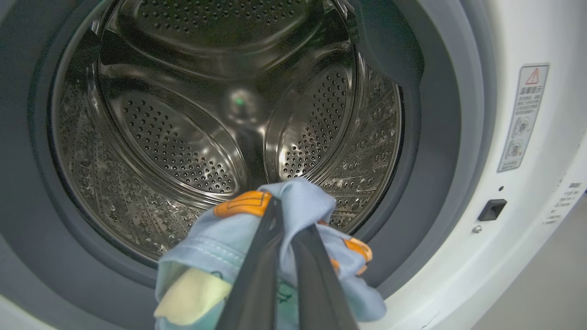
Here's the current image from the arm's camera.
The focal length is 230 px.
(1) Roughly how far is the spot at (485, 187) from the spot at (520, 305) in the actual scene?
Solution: About 7.0 in apart.
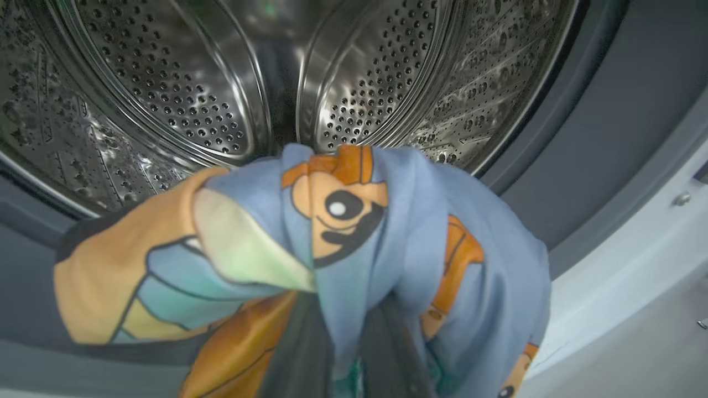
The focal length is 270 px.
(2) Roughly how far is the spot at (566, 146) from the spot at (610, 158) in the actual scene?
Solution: About 0.9 in apart.
